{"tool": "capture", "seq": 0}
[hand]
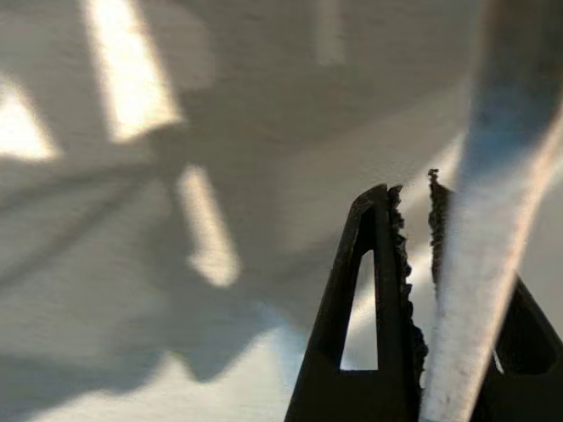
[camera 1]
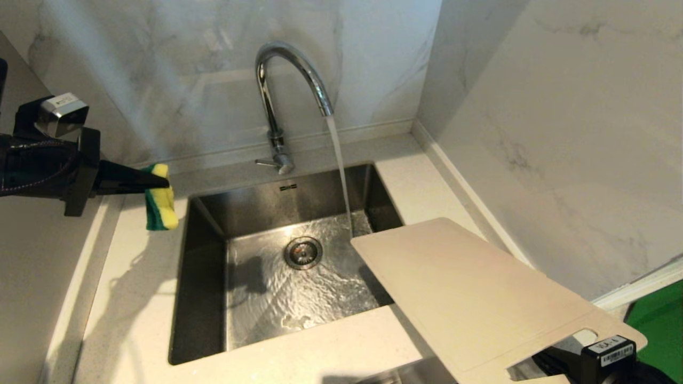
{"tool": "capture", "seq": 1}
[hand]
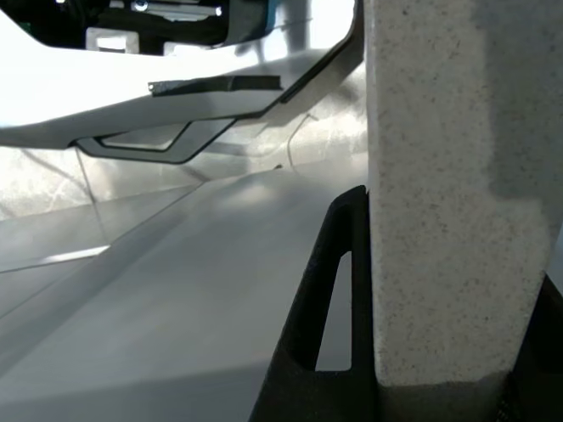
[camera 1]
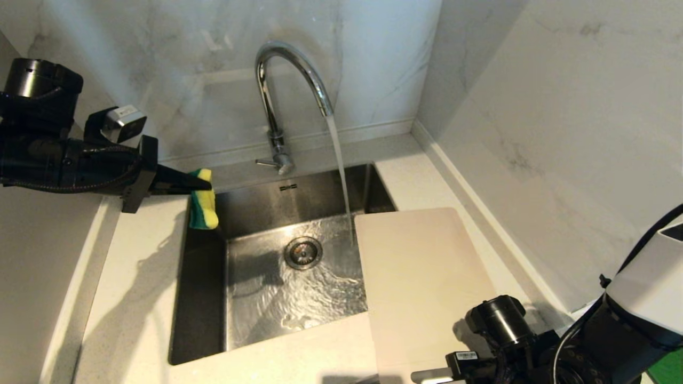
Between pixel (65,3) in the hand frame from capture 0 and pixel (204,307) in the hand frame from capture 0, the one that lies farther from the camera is pixel (204,307) in the hand frame from capture 0.
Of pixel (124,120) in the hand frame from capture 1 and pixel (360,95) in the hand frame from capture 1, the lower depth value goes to pixel (124,120) in the hand frame from capture 1.
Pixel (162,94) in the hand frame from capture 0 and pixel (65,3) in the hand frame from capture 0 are 5 cm apart.
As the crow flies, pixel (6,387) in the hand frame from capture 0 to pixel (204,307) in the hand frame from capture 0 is 9 cm.
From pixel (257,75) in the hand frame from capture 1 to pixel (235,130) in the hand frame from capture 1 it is 28 cm.
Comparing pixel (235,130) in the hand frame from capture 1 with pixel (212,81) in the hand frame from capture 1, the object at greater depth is pixel (235,130) in the hand frame from capture 1.
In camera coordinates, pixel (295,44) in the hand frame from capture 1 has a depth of 65 cm.
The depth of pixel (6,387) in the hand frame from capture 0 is 25 cm.
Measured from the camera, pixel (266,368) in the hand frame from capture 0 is 35 cm away.
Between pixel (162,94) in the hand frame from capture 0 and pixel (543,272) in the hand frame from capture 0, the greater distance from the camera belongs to pixel (543,272) in the hand frame from capture 0.
